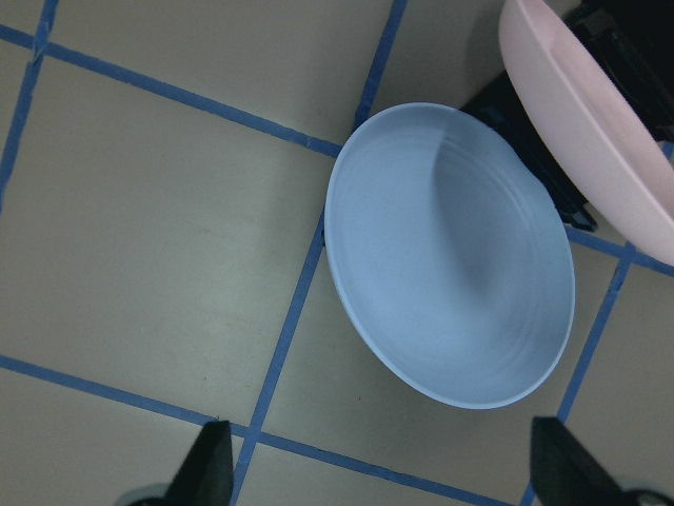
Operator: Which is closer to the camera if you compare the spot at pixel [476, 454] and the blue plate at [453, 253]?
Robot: the blue plate at [453, 253]
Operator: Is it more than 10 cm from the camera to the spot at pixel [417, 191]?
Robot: yep
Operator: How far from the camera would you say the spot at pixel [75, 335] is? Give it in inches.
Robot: 14.9 in
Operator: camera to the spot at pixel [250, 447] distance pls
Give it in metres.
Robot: 0.399 m
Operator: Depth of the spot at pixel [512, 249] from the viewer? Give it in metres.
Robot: 0.360 m
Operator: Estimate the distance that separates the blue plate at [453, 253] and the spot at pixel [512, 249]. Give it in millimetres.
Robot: 45 mm
